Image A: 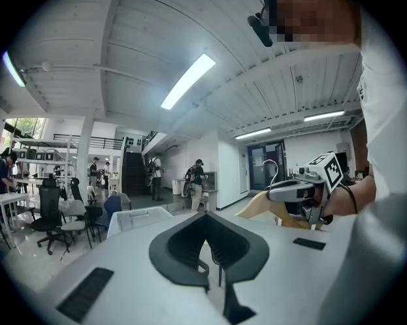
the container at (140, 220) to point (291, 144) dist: 17 ft
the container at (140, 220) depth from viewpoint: 2 ft
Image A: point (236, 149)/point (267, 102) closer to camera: Point (267, 102)
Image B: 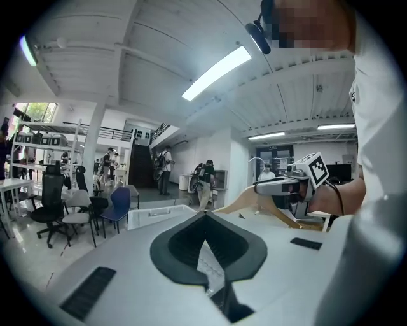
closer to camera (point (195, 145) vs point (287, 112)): Point (287, 112)
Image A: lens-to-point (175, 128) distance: 9 ft
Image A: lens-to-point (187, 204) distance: 11 ft
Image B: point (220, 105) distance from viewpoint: 6 ft
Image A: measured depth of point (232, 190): 11 ft
